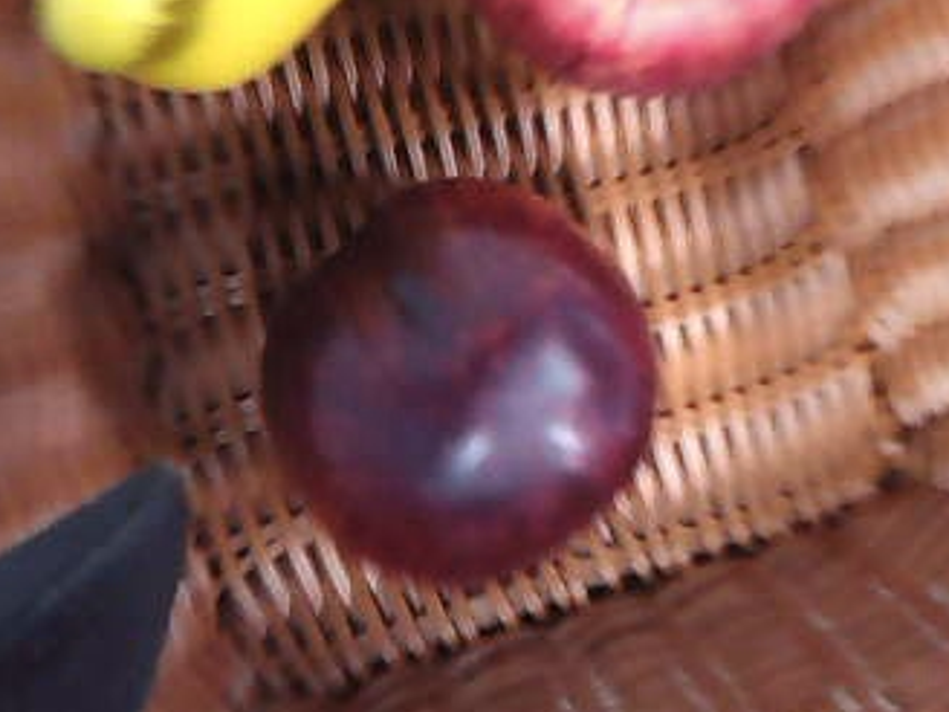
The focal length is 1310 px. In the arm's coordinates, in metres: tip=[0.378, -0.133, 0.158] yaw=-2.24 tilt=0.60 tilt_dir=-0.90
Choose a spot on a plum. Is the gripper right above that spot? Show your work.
Plum: at (461, 383)
Where the gripper would land: (552, 491)
Error right in the image ≈ -0.013 m
Error up in the image ≈ 0.014 m
Image right, in the arm's axes = (cos(yaw), sin(yaw)) = (cos(-2.24), sin(-2.24)) = (-0.620, -0.784)
Image up, in the arm's axes = (-sin(yaw), cos(yaw)) = (0.784, -0.620)
Move = error right × image right + error up × image up = -0.013 × (-0.620, -0.784) + 0.014 × (0.784, -0.620) = (0.019, 0.002) m
New position = tip + move = (0.378, -0.133) + (0.019, 0.002) = (0.397, -0.131) m
Distance to move = √(0.019² + 0.002²) = 0.019 m
Lined up (within 0.02 m)? 0.019 < 0.02, so yes
